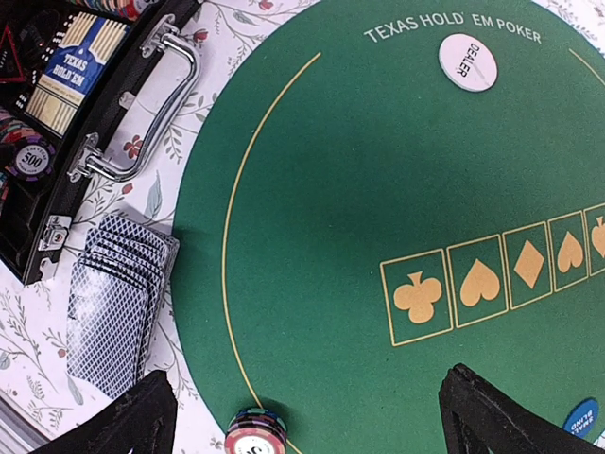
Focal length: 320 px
Prompt: Going to the white dealer disc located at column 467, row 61 after the metal latch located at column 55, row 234, would the gripper head right or left?
[1] right
[2] left
Response: [1]

Prompt: If the gripper pulled the metal latch sideways toward itself, which way would the metal latch slide, left or right, from the camera's view?
[1] right
[2] left
Response: [1]

Prompt: Is the part of the black case located at column 36, row 208 lost if only the right half of the frame is kept?
[1] no
[2] yes
Response: [2]

Prompt: Trimming the image upward from its lower edge, which of the metal latch or the white dealer disc is the first to be trimmed off?
[1] the metal latch
[2] the white dealer disc
Response: [1]

Prompt: If the gripper moved a little to the left in this view, would it get closer to the white dealer disc?
[1] yes
[2] no
Response: [2]

Prompt: From the viewpoint of someone looking out from the camera, is the black case located at column 36, row 208 on their left or right?
[1] right
[2] left
Response: [2]

